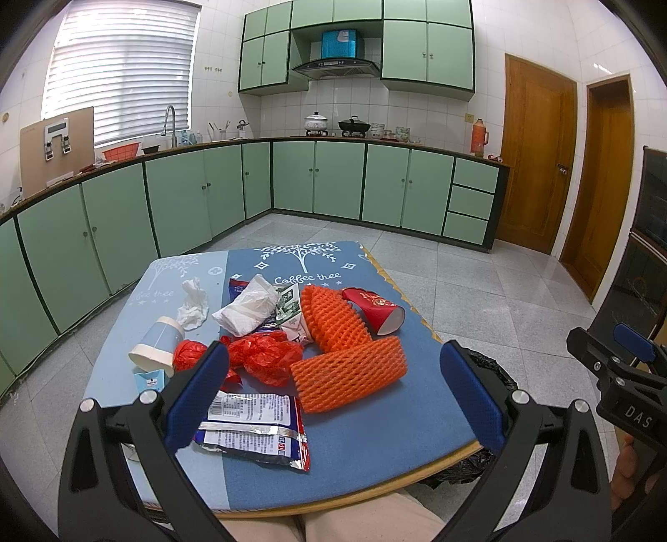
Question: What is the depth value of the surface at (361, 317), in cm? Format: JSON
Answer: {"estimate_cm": 38.6}

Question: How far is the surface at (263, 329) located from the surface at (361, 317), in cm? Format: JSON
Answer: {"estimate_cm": 14.9}

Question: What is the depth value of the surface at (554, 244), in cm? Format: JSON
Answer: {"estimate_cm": 207.0}

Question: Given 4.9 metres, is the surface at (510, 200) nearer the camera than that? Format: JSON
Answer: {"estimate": true}

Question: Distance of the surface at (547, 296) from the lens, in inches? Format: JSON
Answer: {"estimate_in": 55.4}

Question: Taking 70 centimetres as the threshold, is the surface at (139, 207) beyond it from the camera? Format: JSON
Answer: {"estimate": true}

